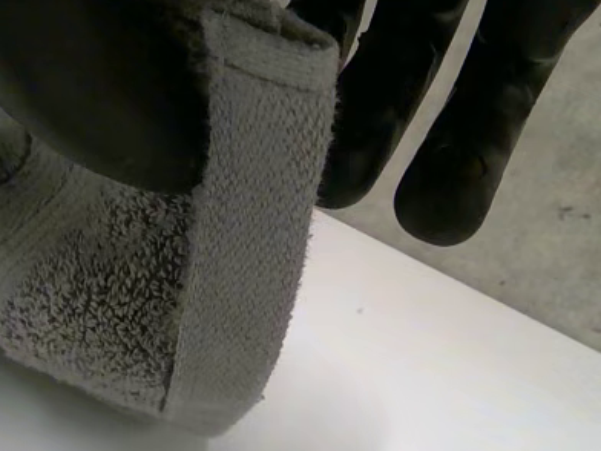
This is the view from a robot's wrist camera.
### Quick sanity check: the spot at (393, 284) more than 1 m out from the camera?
no

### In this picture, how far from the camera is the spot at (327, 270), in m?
0.483 m

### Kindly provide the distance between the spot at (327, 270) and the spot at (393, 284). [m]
0.067 m

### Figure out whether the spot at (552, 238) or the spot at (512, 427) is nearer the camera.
the spot at (512, 427)

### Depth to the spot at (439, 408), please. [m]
0.337 m

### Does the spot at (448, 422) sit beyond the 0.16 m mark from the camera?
yes

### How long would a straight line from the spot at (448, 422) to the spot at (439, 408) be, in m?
0.010 m

